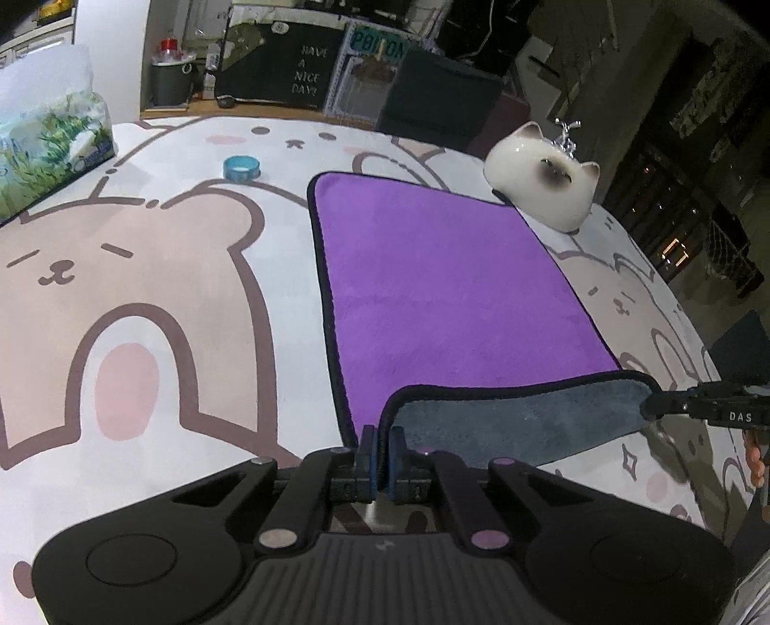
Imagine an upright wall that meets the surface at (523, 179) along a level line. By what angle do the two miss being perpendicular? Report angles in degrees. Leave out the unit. 85
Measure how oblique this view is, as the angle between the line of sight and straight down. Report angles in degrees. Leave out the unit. 44
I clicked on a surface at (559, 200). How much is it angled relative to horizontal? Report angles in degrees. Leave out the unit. 83
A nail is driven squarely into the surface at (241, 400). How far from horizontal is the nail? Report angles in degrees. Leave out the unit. 90
